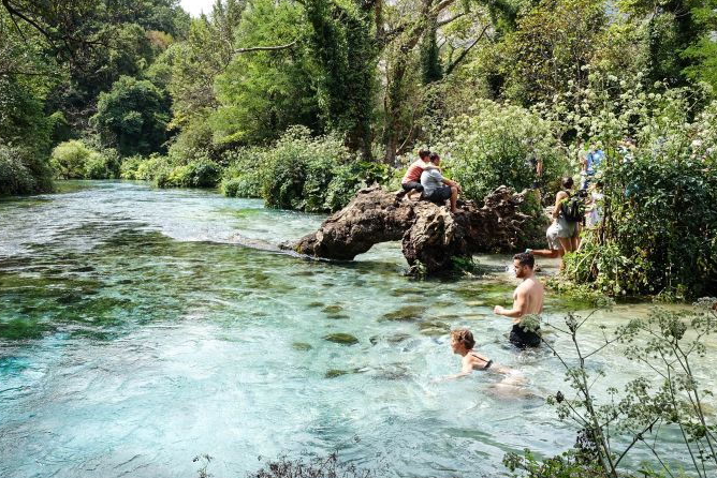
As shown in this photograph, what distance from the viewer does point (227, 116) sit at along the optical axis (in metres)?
34.9

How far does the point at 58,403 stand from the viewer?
5662 millimetres

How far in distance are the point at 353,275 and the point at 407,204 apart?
6.05 ft

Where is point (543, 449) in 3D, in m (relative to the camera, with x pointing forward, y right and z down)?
(5.06, 1.45, 1.67)

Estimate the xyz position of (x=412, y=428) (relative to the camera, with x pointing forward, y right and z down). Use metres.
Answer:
(5.41, 0.45, 1.64)

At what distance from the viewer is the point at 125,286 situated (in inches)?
419

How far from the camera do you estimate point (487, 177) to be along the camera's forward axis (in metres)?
14.9

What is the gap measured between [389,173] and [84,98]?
5388cm

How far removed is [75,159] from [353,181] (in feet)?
130

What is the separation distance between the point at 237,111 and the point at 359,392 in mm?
30026

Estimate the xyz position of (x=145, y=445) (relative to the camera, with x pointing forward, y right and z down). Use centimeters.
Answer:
(495, -179, 173)

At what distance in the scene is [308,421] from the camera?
217 inches

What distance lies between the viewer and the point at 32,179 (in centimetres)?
3201

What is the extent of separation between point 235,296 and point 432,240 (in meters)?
3.75

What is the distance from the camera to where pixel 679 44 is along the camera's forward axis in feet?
96.3

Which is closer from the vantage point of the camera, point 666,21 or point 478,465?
point 478,465

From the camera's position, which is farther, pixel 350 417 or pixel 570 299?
pixel 570 299

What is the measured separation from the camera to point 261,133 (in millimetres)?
33915

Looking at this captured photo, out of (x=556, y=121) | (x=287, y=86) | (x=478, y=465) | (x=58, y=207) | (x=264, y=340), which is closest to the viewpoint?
(x=478, y=465)

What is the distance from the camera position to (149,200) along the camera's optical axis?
2858 centimetres

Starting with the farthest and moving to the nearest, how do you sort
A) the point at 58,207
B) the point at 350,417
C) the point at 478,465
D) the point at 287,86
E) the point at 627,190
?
the point at 287,86, the point at 58,207, the point at 627,190, the point at 350,417, the point at 478,465

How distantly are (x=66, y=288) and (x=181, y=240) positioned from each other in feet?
19.3

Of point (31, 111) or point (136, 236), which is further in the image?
point (31, 111)
